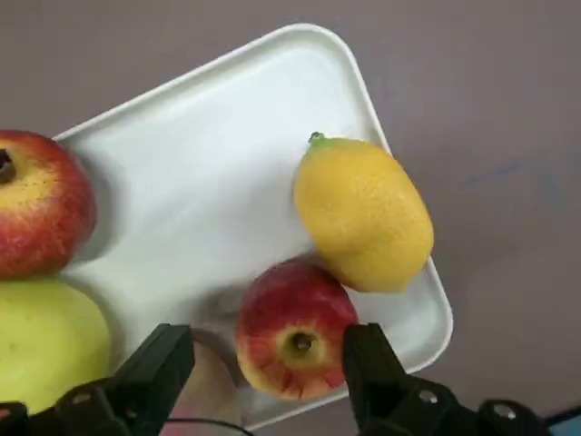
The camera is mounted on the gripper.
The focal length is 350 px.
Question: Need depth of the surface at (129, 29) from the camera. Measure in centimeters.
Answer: 20.7cm

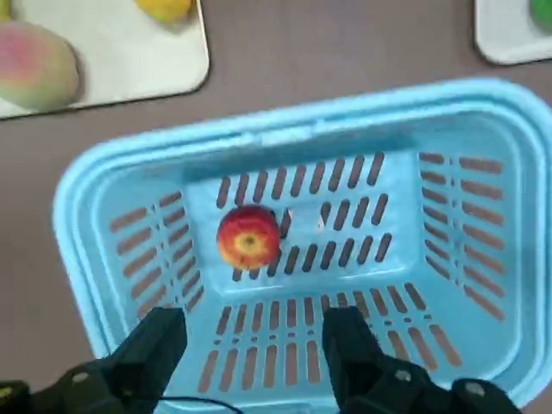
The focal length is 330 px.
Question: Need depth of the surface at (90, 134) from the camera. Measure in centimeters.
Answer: 37.9cm

